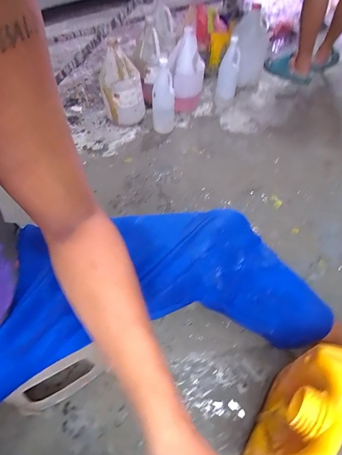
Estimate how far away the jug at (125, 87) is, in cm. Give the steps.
Edges: (113, 38), (127, 126)
Physical size ≈ 34.1 cm
Apparent size = √((127 − 113)² + (126 − 38)²) = 89 px
Focal length ≈ 280 px
Depth = focal length × physical size ÷ apparent size = 280 × 34.1 ÷ 89 = 107.3 cm
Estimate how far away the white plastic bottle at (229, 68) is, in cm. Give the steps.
Edges: (234, 35), (222, 102)
Physical size ≈ 30.5 cm
Apparent size = √((234 − 222)² + (102 − 35)²) = 68 px
Depth = focal length × physical size ÷ apparent size = 280 × 30.5 ÷ 68 = 125.6 cm
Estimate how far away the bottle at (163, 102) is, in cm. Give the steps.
Edges: (163, 62), (163, 134)
Physical size ≈ 27.5 cm
Apparent size = 134 − 62 = 72 px
Depth = focal length × physical size ÷ apparent size = 280 × 27.5 ÷ 72 = 106.9 cm
